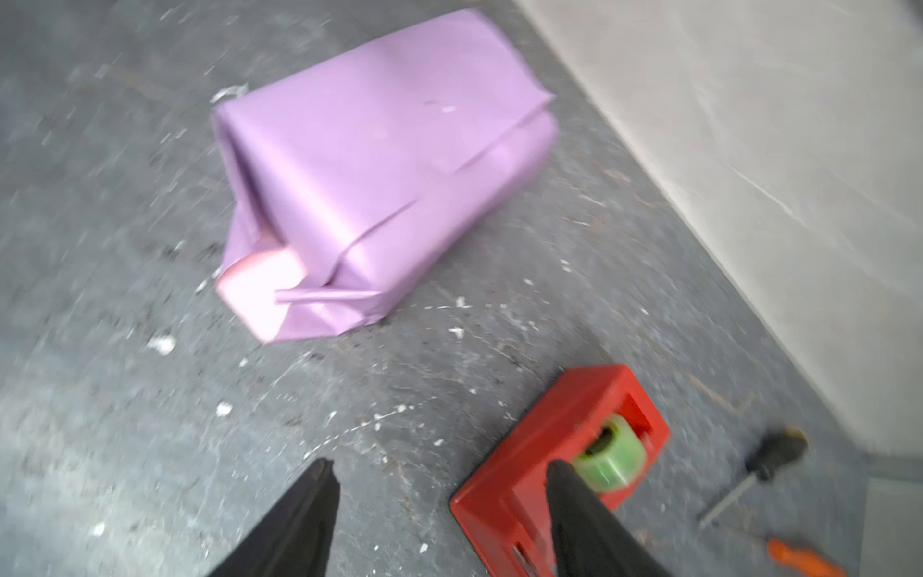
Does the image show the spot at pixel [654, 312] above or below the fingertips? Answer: Above
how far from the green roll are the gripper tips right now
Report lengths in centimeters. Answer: Approximately 16.0 centimetres
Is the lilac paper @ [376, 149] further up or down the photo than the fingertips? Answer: Up
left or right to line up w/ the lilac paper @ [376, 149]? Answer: Left
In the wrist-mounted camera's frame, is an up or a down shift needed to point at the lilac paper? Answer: Up
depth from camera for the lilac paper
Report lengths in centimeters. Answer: Approximately 19.7 centimetres
